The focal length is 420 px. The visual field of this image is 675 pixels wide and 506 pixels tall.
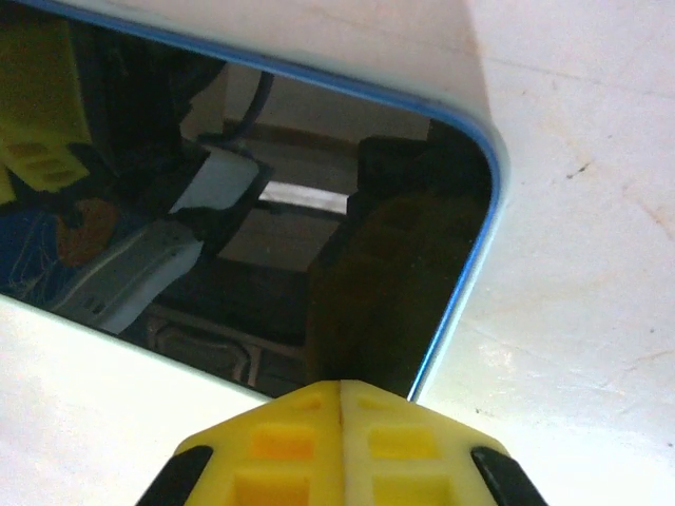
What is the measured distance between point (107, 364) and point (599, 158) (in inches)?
4.81

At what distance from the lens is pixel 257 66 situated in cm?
7.3

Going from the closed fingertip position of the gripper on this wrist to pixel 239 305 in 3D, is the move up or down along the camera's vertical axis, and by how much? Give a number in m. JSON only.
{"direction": "up", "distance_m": 0.022}

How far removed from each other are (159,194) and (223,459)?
0.056 meters

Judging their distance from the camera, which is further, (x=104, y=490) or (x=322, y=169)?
(x=104, y=490)

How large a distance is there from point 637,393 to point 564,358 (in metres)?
0.015

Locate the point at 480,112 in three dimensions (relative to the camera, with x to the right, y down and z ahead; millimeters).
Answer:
(24, -23, 68)

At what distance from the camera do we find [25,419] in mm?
128

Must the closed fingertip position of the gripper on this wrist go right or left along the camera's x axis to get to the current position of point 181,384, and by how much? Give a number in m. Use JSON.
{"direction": "left", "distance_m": 0.041}

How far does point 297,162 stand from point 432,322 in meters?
0.041

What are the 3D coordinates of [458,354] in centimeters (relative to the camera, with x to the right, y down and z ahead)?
(2.5, 2.1, 8.5)

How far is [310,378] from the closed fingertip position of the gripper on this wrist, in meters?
0.009

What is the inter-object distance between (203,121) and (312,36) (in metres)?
0.027

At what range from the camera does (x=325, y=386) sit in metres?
0.086

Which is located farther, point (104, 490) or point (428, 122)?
point (104, 490)

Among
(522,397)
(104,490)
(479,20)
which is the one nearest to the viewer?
(479,20)

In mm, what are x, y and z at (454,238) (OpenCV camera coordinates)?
(22, -3, 77)

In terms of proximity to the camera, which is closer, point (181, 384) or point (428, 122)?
point (428, 122)

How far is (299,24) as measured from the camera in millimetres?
69

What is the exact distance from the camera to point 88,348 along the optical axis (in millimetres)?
110

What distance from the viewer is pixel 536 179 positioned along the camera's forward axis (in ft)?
0.228

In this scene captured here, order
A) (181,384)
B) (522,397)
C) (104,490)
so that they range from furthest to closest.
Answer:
(104,490), (181,384), (522,397)

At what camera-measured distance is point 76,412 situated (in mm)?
121

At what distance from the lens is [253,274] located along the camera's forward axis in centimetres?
9.2

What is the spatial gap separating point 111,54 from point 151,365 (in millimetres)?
74

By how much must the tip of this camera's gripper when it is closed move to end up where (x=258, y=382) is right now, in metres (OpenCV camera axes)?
(-0.020, -0.002, 0.008)

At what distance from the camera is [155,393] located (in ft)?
0.363
